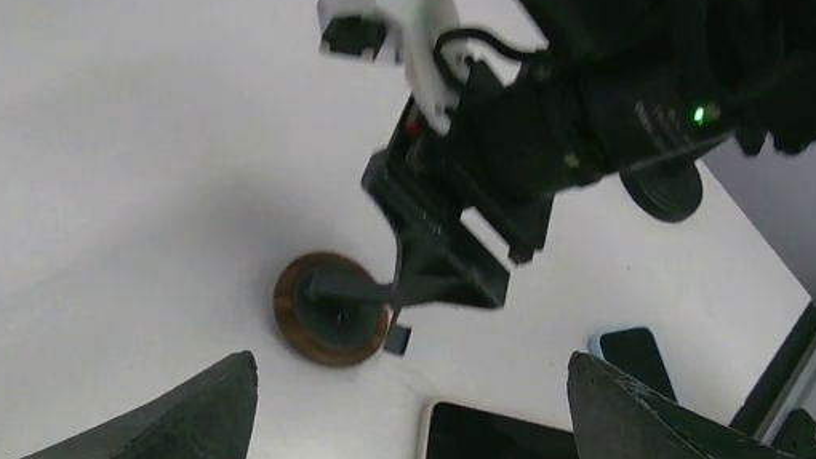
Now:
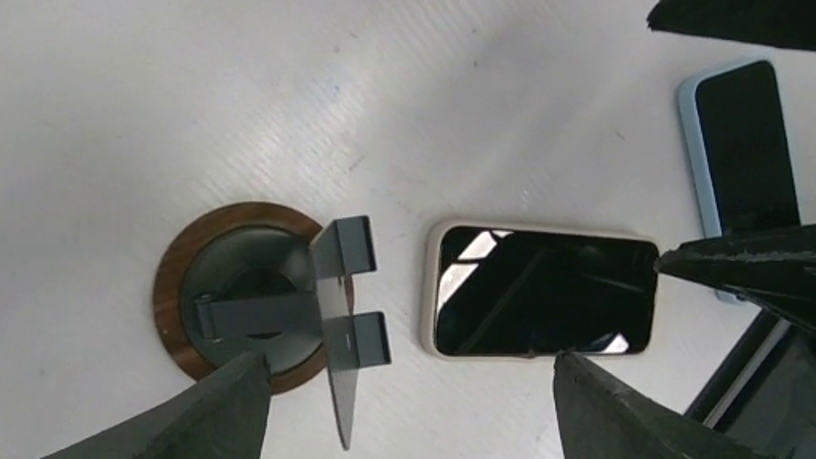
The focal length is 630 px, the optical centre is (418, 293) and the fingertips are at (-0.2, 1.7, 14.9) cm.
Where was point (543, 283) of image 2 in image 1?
[501, 452]
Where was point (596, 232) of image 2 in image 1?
[537, 421]
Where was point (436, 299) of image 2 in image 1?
[426, 451]
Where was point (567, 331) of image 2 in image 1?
out of view
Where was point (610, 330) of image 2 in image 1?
out of view
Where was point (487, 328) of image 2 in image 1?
out of view
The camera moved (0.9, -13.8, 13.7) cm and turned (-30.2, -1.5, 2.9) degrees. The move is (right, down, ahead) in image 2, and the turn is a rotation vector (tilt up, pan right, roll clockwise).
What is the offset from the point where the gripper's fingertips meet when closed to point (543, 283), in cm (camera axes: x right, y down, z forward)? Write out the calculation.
Same point in image 1: (501, 452)
Lens distortion: small
Corrected for the turn = (501, 452) rotated by (30.2, 1.5, -2.9) degrees = (519, 107)
Parallax in y = 107 - 283 = -176 px
Pixels from centre = 107 - 293 = -186 px
Depth = (focal length * move down - pixels from centre * move ahead) / parallax = (630 * (-13.8) - (-186) * 13.7) / (-176) = (-8694 - (-2548.2)) / (-176) = -6145.8 / (-176) = 34.9 cm
Right of the camera = (x - centre x) * depth / focal length = (543 - 418) * 34.9 / 630 = 6.9 cm
Down from the camera = (y - centre y) * depth / focal length = (283 - 293) * 34.9 / 630 = -0.6 cm
Offset = (right, down, depth) - fingertips = (6.9, -0.6, 34.9) - (-0.2, 1.7, 14.9) = (7.1, -2.3, 20.0) cm
Between the fingers? no
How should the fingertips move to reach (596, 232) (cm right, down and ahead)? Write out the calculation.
Same point in image 1: (537, 421)
Lens distortion: small
Corrected for the turn = (537, 421) rotated by (30.2, 1.5, -2.9) degrees = (557, 72)
Parallax in y = 72 - 232 = -160 px
Pixels from centre = 72 - 293 = -221 px
Depth = (focal length * move down - pixels from centre * move ahead) / parallax = (630 * (-13.8) - (-221) * 13.7) / (-160) = (-8694 - (-3027.7)) / (-160) = -5666.3 / (-160) = 35.4 cm
Right of the camera = (x - centre x) * depth / focal length = (596 - 418) * 35.4 / 630 = 10.0 cm
Down from the camera = (y - centre y) * depth / focal length = (232 - 293) * 35.4 / 630 = -3.4 cm
Offset = (right, down, depth) - fingertips = (10.0, -3.4, 35.4) - (-0.2, 1.7, 14.9) = (10.2, -5.1, 20.5) cm
Between the fingers? no
